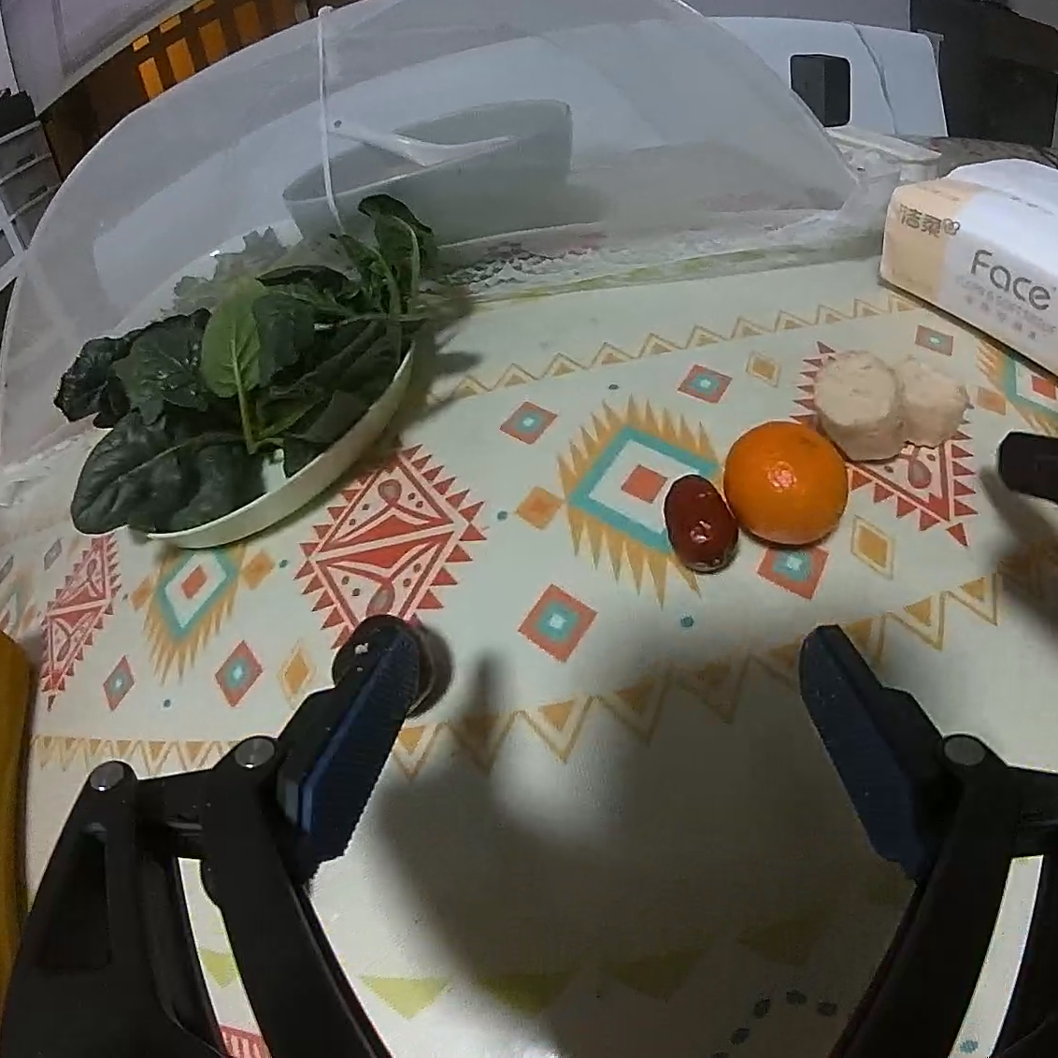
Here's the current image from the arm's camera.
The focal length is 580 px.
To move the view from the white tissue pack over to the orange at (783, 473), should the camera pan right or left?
left
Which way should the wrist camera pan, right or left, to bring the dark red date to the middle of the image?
right
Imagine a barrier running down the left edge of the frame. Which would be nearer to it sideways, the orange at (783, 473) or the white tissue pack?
the orange
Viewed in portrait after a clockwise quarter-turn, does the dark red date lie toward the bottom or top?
bottom
